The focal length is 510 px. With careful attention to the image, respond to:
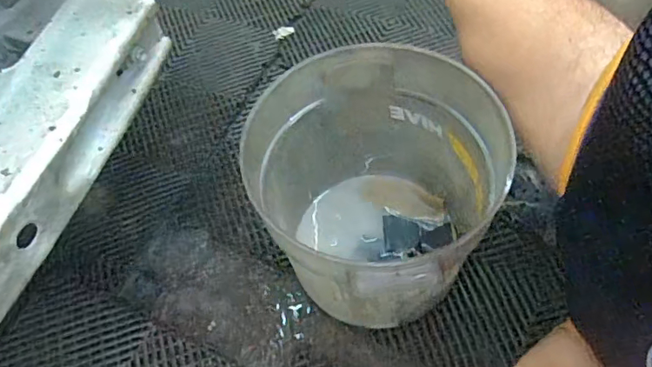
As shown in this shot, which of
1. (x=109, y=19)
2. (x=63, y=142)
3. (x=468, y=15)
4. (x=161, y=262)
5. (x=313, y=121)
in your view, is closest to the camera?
(x=63, y=142)

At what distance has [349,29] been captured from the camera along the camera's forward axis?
1099 mm

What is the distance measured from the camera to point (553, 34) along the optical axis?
55.6 cm

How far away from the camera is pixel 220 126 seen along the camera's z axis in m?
1.01

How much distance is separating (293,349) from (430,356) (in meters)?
0.20

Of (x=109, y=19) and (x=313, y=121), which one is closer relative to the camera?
(x=109, y=19)

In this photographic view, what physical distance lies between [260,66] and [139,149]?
0.30 metres

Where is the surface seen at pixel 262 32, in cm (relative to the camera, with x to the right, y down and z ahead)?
(-14.2, -33.5, 112.6)

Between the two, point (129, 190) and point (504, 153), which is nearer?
point (504, 153)

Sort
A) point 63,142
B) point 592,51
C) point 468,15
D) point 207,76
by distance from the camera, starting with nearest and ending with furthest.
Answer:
point 63,142 → point 592,51 → point 468,15 → point 207,76

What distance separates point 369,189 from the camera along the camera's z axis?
0.87m

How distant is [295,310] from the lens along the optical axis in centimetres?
81.0

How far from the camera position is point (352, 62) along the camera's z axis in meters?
0.67

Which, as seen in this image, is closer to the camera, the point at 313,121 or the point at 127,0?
the point at 127,0

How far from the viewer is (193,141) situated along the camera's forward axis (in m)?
1.00

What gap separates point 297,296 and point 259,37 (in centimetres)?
59.6

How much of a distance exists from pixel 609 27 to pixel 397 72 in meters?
0.25

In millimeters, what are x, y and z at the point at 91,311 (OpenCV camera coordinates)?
(-374, 205, 808)

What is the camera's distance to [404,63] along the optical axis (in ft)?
2.21

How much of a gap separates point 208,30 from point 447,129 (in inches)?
26.74

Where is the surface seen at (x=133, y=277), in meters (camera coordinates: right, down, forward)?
(-0.321, 0.157, 0.844)

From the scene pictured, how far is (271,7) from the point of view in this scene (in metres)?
1.16

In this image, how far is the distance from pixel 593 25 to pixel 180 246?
0.69 m
